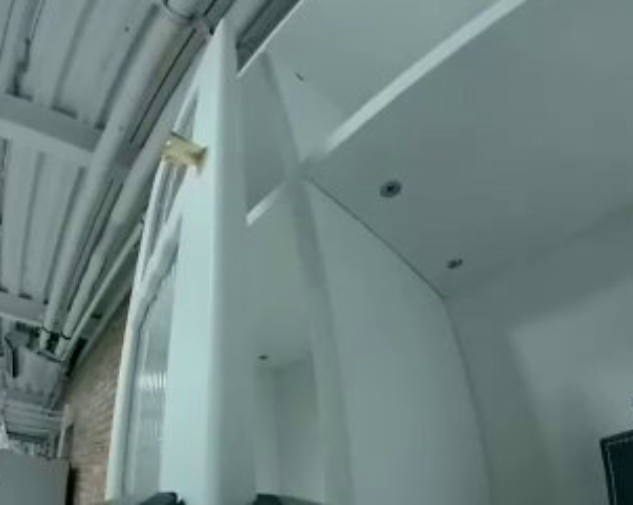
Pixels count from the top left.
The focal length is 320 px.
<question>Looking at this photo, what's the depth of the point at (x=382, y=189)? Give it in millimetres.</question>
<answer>That's 243 millimetres.</answer>
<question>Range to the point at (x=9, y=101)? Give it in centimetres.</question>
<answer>The point at (x=9, y=101) sits about 100.7 centimetres away.</answer>
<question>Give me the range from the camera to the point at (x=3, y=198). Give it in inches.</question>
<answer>That's 54.2 inches.</answer>
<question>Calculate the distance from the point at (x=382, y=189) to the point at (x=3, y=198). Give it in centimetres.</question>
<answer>The distance is about 222.1 centimetres.</answer>
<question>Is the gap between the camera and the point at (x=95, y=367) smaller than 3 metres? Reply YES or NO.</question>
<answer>YES</answer>
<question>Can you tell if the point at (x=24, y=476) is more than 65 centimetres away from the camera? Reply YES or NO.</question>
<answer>YES</answer>
